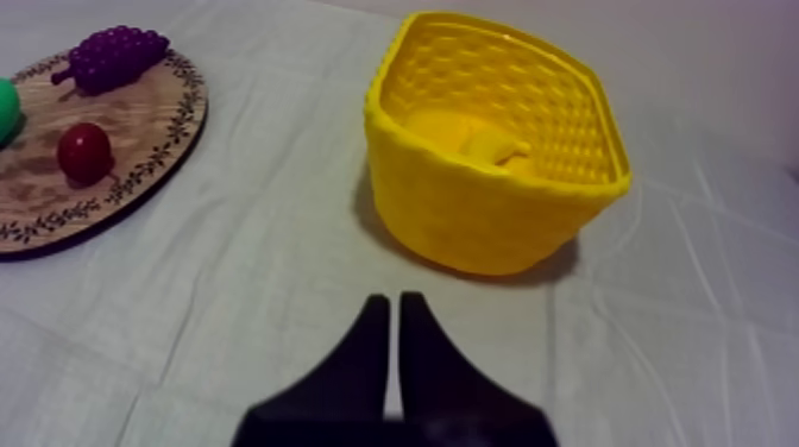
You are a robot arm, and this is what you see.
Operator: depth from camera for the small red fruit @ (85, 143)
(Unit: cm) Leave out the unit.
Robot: 28.5
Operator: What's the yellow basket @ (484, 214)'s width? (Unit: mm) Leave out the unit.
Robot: 158
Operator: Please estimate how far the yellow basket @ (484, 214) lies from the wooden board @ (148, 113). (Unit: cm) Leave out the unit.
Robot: 32.0
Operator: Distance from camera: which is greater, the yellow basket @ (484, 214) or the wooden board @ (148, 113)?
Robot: wooden board
